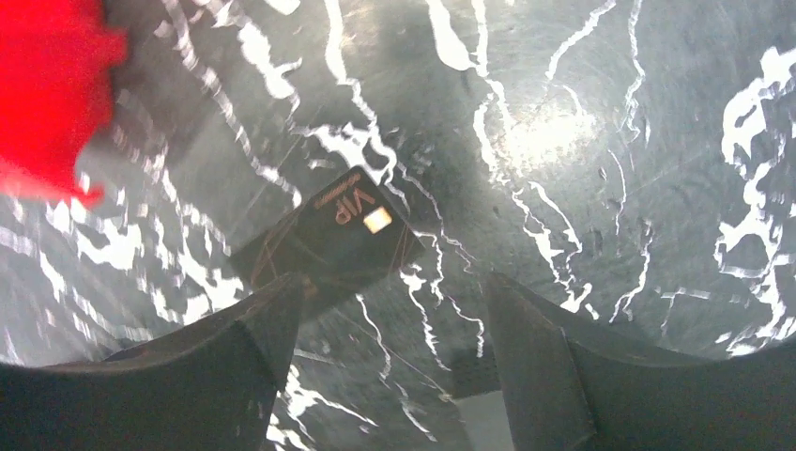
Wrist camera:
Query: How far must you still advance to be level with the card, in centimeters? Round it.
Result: 4 cm
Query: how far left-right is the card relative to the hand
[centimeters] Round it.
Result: 2 cm left
